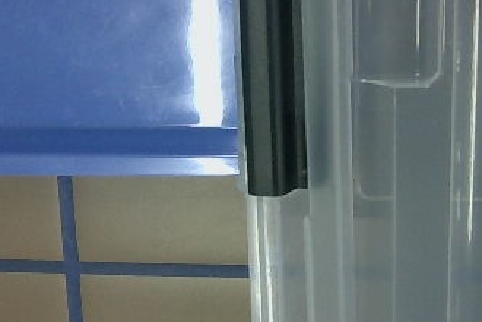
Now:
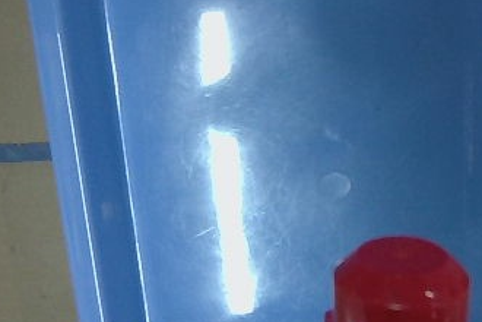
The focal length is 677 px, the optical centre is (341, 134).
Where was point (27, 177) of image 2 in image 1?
out of view
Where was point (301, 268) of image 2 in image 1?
[82, 27]
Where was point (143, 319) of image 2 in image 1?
out of view
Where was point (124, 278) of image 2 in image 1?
out of view
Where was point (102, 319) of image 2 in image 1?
out of view
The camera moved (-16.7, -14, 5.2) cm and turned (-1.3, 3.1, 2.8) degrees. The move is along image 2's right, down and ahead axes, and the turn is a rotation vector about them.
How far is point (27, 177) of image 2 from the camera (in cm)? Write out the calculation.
In image 1: out of view, so can't triangulate
Depth ≈ 34.3 cm
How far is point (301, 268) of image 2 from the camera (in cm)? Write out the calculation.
In image 1: (82, 27)
Lens distortion: small
Without the rotation = (82, 27) rotated by (1.3, -3.1, -2.8) degrees = (33, 23)
Disparity in x = 33 − 301 = -268 px
Pixels from centre = 33 − 341 = -308 px
Depth = (focal length × move right − pixels from centre × move ahead) ÷ disparity = (677 × (-16.7) − (-308) × 5.2) ÷ (-268) = (-11305.9 − (-1601.6)) ÷ (-268) = -9704.3 ÷ (-268) = 36.2 cm
